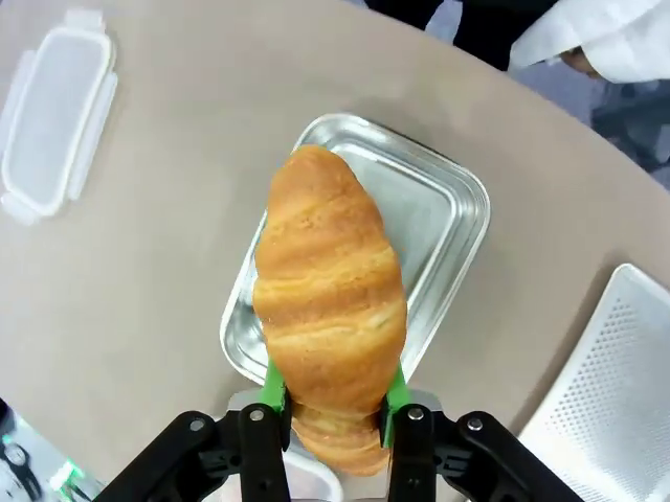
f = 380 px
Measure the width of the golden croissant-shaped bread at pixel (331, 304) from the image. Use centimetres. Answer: Approx. 4.9 cm.
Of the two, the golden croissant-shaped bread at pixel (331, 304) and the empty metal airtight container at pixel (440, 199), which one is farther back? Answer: The empty metal airtight container.
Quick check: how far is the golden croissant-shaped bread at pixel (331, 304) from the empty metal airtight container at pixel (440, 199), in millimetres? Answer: Approx. 183 mm.
